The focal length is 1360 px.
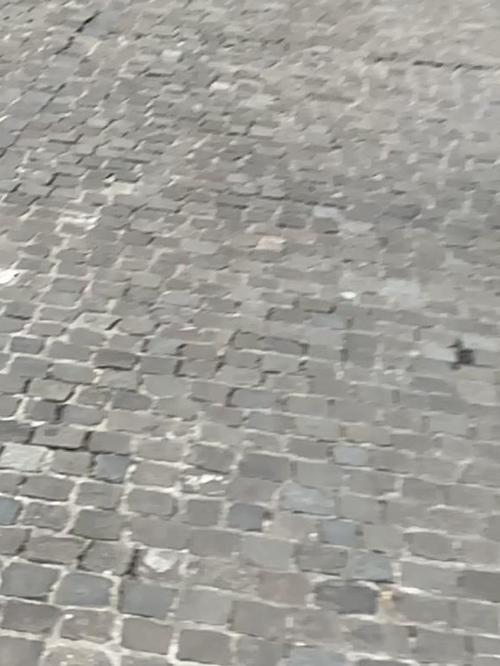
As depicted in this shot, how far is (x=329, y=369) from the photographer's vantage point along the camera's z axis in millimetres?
3277

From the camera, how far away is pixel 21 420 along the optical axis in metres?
2.87

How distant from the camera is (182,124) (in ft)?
15.8

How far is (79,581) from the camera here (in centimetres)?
238

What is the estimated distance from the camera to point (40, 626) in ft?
7.36

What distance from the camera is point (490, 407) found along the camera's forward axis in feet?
10.4

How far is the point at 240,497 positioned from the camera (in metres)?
2.70

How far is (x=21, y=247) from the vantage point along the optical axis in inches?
148

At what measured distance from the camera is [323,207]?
4262 millimetres
